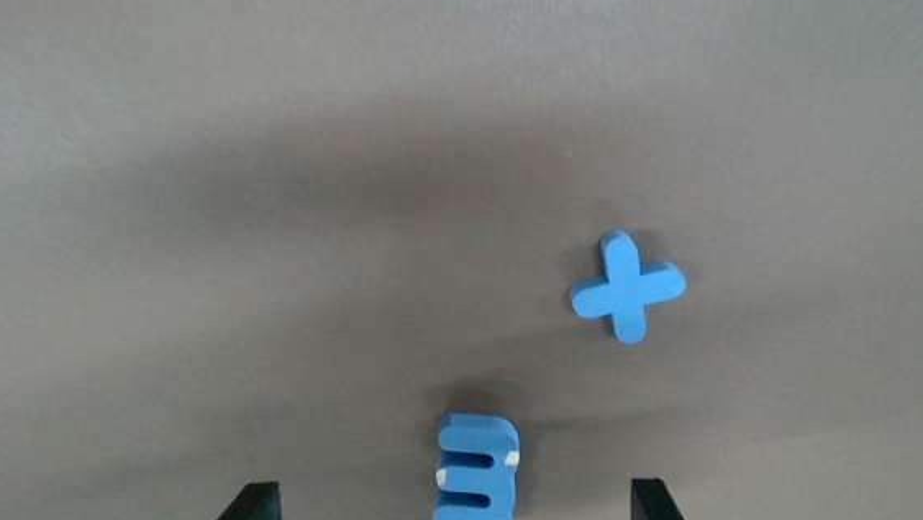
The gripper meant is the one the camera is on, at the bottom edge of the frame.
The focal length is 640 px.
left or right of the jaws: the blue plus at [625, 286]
Right.
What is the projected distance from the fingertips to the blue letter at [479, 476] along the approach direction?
2.0 centimetres.
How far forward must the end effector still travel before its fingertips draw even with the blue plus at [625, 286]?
0.9 centimetres.
